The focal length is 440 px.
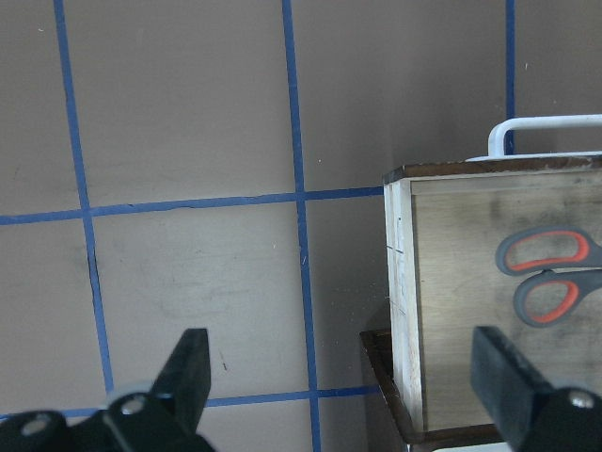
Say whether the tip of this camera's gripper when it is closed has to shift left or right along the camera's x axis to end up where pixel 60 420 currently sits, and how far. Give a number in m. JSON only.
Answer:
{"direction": "left", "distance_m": 0.066}

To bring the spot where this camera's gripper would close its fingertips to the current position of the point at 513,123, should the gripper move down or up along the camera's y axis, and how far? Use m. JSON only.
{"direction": "up", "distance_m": 0.119}

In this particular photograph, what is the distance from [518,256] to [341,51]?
27.6 cm

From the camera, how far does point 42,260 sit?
1.617 ft

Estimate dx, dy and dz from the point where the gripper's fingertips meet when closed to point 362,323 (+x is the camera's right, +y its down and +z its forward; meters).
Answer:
(0.052, 0.076, 0.355)

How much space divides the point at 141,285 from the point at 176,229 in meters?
0.077

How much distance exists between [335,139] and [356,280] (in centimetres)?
16.1

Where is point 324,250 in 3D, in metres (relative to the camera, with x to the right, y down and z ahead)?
(0.019, 0.029, 0.502)

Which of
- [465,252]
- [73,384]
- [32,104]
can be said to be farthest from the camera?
[73,384]

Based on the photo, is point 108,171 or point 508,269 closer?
point 508,269

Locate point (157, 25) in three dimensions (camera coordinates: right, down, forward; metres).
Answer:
(-0.160, -0.211, 0.464)

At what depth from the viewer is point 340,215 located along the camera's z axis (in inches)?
19.58

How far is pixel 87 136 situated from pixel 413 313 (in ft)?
1.265

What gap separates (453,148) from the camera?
492mm

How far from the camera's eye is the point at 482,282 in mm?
388

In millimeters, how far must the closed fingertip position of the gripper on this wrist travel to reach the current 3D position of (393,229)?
218

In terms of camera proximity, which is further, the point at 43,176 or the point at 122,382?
the point at 122,382

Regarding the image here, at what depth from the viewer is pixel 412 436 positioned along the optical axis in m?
0.312

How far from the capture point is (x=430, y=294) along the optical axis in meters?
0.388

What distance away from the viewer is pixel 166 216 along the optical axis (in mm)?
491

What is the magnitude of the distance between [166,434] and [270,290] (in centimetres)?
42.5

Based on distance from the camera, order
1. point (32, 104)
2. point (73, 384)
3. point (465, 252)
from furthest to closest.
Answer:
point (73, 384) → point (32, 104) → point (465, 252)

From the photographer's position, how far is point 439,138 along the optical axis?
0.490m

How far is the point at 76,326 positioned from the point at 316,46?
1.359 ft

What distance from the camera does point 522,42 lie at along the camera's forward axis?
479mm

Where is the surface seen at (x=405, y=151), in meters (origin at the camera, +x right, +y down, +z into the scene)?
(0.109, -0.082, 0.491)

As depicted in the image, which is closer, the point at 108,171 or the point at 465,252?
the point at 465,252
